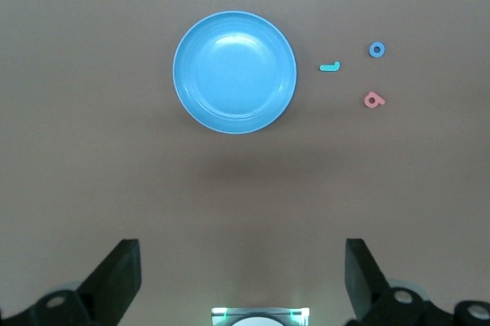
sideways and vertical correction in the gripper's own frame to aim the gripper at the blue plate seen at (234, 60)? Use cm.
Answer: Go 4 cm to the left and 11 cm up.
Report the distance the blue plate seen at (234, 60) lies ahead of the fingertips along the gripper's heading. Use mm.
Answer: The blue plate seen at (234, 60): 420 mm.
